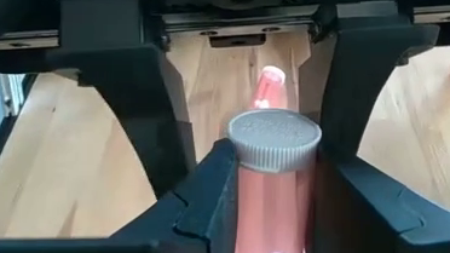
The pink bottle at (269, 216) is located 17 mm from the end effector's fingertips.
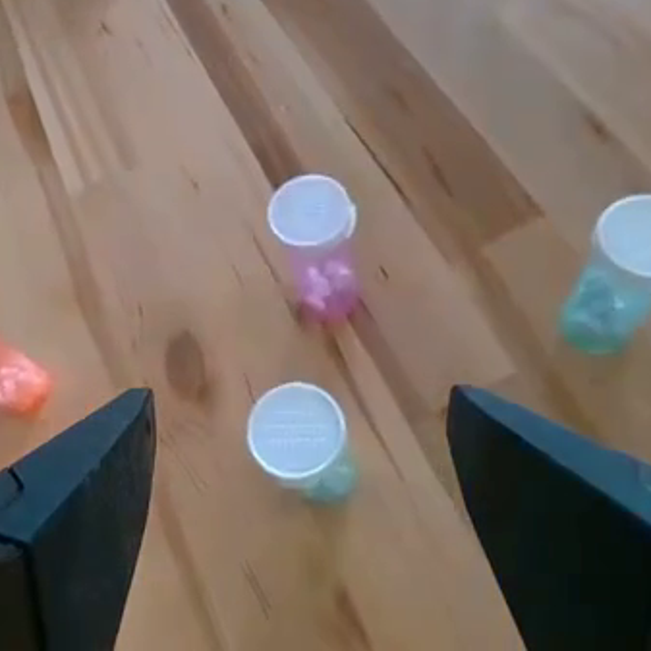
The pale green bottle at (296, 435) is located 60 mm from the end effector's fingertips.
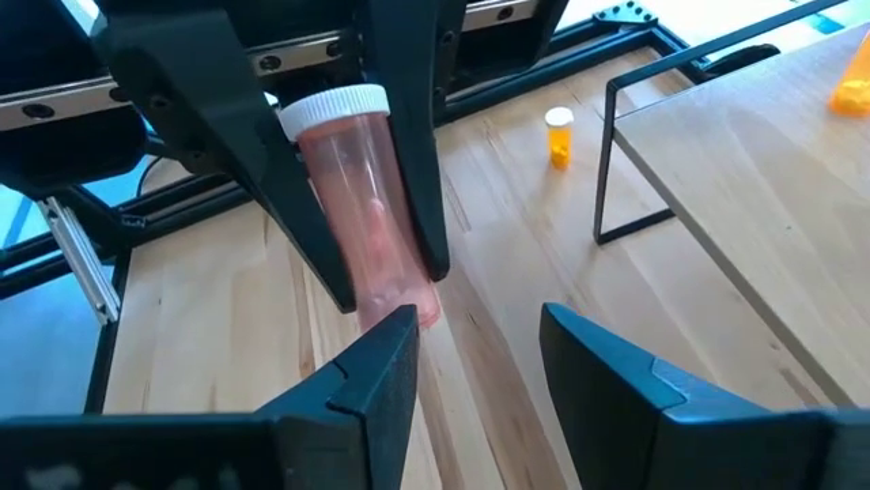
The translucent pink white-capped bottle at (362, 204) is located 43 mm from the end effector's fingertips.
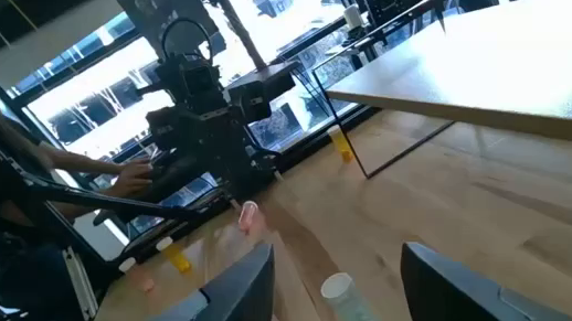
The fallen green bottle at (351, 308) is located 191 mm from the end effector's fingertips.
